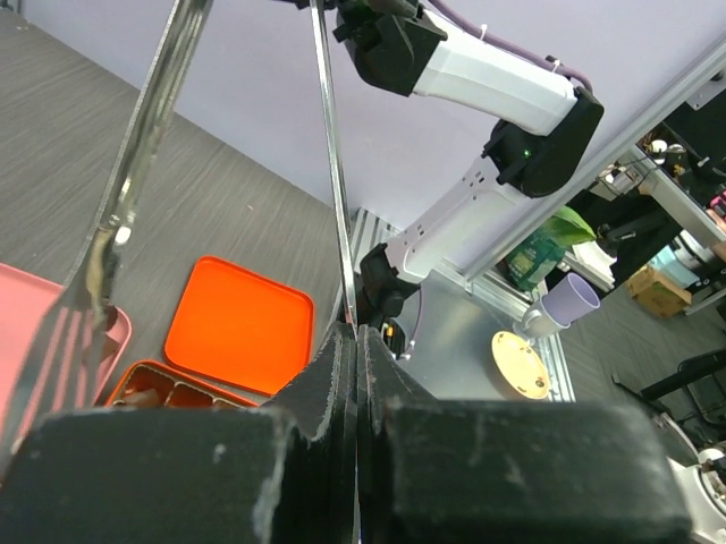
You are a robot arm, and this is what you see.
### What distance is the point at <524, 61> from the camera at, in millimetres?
417 mm.

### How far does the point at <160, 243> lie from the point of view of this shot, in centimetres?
61.9 cm.

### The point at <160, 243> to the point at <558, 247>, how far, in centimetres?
86.5 cm.

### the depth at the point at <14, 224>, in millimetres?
518 mm.

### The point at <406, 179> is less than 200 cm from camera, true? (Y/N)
Y.

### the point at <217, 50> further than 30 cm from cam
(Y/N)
Y.

